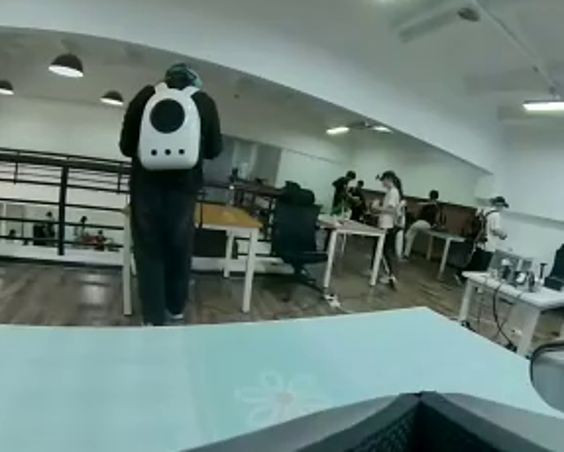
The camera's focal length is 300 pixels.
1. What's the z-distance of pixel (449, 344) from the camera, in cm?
64.9 cm
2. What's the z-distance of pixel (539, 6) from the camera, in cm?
179.9 cm
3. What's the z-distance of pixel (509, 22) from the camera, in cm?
221.5 cm
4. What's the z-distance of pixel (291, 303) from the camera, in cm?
261.7 cm
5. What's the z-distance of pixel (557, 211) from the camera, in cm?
321.6 cm
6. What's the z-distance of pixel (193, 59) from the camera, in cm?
285.0 cm
